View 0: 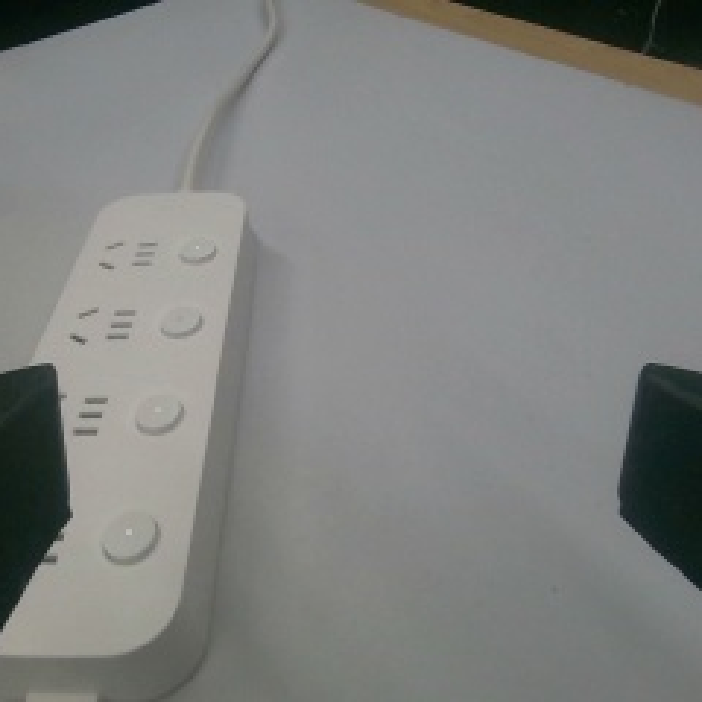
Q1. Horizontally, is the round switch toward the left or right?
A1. Left

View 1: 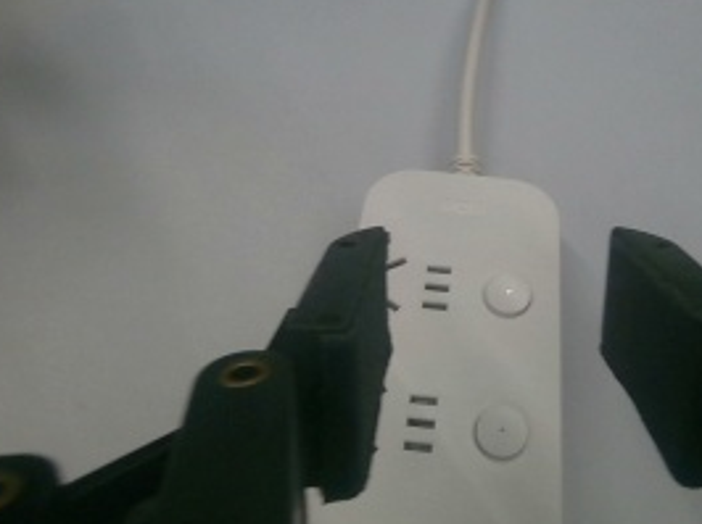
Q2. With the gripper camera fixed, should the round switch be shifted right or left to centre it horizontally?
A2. Left

